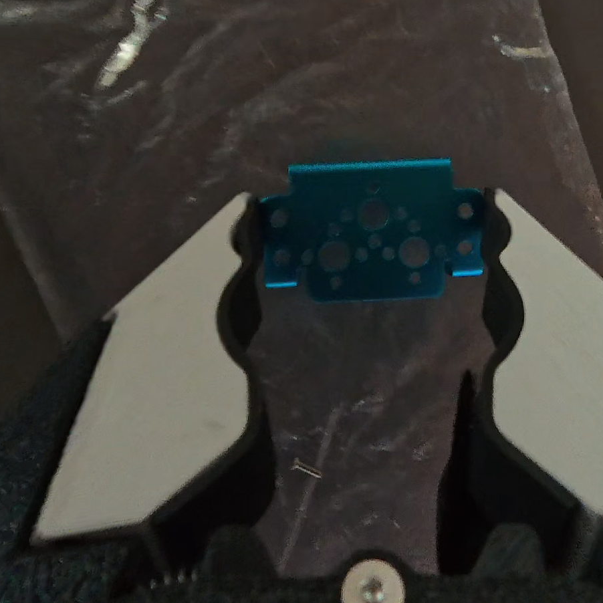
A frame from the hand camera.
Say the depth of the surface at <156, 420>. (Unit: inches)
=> 3.1 inches
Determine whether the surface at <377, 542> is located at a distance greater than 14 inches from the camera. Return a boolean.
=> false
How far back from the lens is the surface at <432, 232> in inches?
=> 5.5 inches
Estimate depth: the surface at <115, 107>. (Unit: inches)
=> 6.6 inches
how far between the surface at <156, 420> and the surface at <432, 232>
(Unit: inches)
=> 3.5 inches
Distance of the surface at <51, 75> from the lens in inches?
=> 6.6 inches
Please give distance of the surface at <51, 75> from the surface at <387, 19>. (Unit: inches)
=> 4.0 inches
